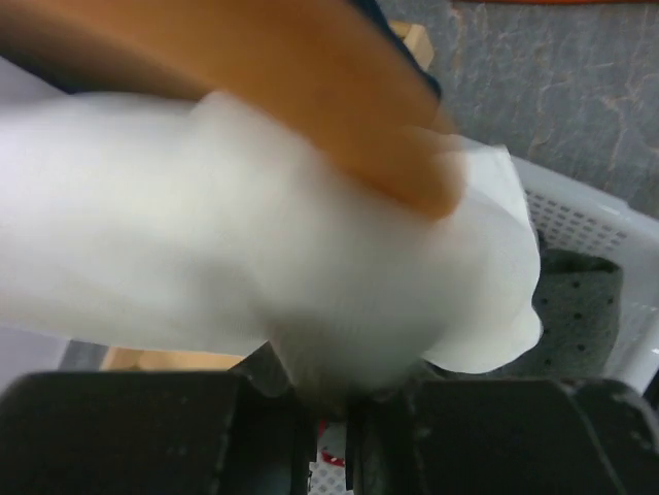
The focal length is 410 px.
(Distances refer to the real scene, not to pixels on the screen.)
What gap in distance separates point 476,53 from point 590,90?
12.6cm

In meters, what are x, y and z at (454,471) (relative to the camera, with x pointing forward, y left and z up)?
(0.029, -0.009, -0.016)

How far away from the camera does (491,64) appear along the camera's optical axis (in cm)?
44.2

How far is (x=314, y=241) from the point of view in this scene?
0.098m

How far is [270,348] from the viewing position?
0.302ft

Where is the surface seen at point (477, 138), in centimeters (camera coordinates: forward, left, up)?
(43.7, -15.4, 12.0)

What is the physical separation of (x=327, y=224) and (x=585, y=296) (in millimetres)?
248

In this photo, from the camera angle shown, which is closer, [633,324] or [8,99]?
[633,324]

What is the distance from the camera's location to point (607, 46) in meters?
0.395

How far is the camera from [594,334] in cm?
27.1

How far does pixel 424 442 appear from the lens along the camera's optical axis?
1.20 inches

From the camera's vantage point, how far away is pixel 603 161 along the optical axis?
38.2cm

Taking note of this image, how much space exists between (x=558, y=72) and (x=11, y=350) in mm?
841

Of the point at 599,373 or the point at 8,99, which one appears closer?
the point at 599,373

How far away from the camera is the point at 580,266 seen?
0.287 meters

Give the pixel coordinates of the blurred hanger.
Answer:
[310,84]

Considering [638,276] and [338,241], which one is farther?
[638,276]

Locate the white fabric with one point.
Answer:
(258, 259)

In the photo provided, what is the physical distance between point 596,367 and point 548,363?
0.112ft
